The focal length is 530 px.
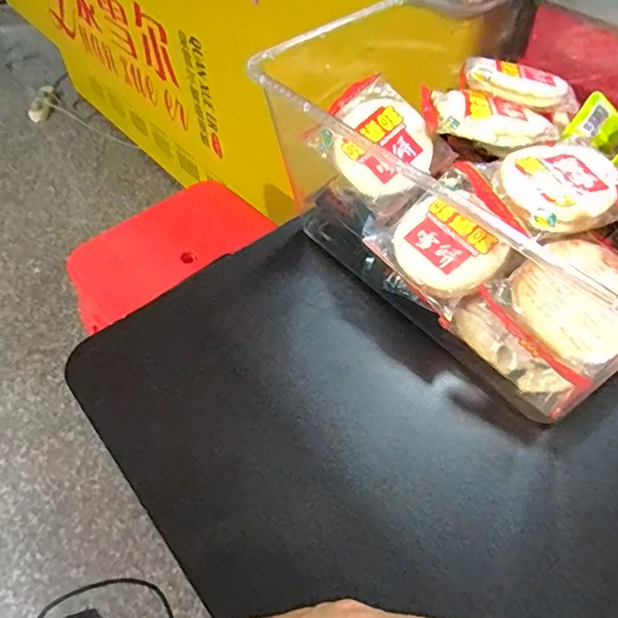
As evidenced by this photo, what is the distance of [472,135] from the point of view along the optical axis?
0.39 metres

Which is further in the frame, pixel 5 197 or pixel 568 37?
pixel 5 197

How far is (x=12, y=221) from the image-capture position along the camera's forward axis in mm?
1631

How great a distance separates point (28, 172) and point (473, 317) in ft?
5.99

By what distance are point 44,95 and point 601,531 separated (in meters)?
2.37

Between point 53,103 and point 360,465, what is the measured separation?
2.22 metres

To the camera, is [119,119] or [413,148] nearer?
[413,148]

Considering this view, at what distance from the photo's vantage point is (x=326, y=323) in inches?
15.75

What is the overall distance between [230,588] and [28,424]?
1.06m

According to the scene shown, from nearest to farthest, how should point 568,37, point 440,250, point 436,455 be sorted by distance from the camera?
1. point 436,455
2. point 440,250
3. point 568,37

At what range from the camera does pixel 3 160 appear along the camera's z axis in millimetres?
1824

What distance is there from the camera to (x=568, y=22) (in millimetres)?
505

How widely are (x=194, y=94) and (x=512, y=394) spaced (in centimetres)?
93.9

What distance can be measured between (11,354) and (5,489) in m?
0.35

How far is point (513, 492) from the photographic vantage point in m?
0.31

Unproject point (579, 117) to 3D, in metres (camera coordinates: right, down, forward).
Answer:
(0.207, -0.146, 0.405)

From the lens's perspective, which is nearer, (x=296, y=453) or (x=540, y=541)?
(x=540, y=541)

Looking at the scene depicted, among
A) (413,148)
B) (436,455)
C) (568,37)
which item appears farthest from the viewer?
(568,37)

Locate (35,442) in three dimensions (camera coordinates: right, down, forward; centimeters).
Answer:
(-59.4, 28.9, 114.9)

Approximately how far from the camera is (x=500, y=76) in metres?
0.42

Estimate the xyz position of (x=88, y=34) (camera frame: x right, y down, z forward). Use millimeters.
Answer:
(-585, -729, 1406)

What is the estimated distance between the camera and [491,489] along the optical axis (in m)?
0.32

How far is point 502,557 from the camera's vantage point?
0.29m
